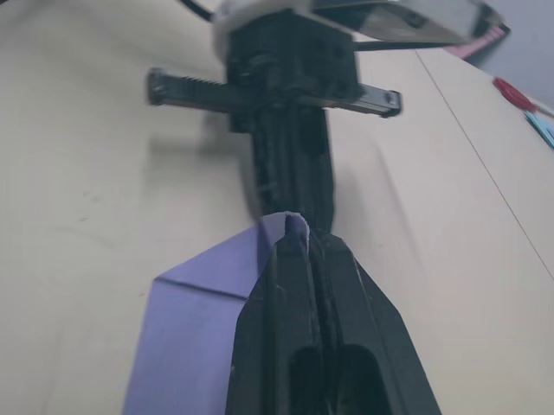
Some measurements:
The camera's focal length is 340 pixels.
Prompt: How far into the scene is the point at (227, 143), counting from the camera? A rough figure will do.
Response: 18cm

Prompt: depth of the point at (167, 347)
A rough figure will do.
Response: 11cm

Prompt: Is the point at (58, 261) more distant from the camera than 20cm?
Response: No

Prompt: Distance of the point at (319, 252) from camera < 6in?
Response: Yes

